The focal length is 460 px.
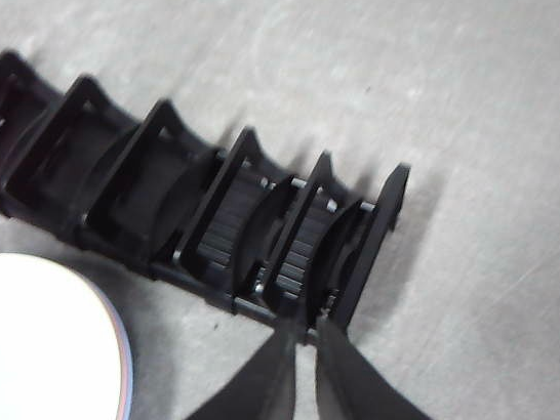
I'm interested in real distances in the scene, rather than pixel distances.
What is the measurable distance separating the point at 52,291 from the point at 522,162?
367 millimetres

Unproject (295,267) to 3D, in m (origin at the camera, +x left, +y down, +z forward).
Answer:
(-0.011, 0.041, 0.323)

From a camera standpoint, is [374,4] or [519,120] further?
[374,4]

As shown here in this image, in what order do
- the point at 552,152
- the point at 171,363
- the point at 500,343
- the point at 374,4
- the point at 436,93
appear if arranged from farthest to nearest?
the point at 374,4, the point at 436,93, the point at 552,152, the point at 171,363, the point at 500,343

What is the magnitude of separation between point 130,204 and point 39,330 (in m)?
0.114

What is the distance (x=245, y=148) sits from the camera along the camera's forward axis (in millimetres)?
315

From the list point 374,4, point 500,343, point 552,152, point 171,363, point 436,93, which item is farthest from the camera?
point 374,4

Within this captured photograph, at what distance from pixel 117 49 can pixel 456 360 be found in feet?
1.350

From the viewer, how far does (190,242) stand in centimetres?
28.7

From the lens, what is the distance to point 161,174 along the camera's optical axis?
1.199ft

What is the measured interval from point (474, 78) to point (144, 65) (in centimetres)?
30.4

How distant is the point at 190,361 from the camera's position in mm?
326

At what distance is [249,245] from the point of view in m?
0.337

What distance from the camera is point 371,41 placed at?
43.3 centimetres

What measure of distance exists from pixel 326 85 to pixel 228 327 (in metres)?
0.228

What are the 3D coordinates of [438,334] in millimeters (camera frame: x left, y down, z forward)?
(-109, 86, 311)

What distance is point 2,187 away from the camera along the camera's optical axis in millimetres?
320

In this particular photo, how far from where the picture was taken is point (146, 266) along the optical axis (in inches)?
13.36

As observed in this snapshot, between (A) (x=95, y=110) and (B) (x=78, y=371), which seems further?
(A) (x=95, y=110)

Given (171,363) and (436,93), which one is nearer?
(171,363)

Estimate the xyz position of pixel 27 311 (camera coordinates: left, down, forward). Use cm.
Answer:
(18.9, 7.7, 35.7)

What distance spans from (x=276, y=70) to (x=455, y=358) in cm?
28.9

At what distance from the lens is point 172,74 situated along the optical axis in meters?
0.445
